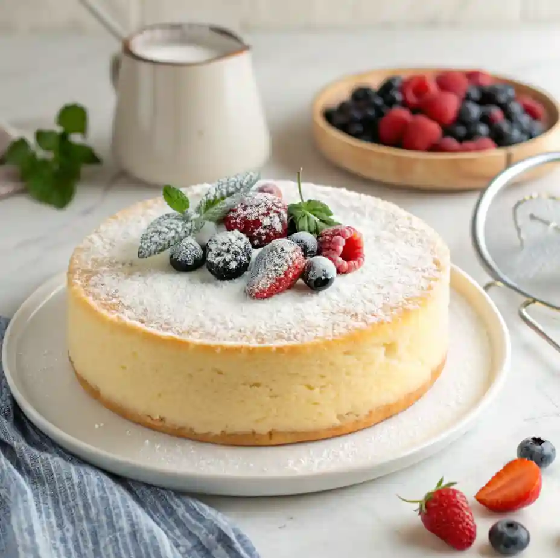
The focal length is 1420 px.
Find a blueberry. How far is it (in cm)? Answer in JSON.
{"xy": [228, 255], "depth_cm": 70.1}
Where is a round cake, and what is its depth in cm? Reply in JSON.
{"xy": [260, 341], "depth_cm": 66.7}
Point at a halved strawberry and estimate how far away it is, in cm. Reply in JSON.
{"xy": [512, 487], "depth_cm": 65.0}
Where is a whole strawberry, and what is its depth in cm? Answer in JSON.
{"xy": [448, 516], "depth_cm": 62.8}
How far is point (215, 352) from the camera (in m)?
0.663
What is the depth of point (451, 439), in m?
0.677
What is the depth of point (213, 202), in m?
0.742
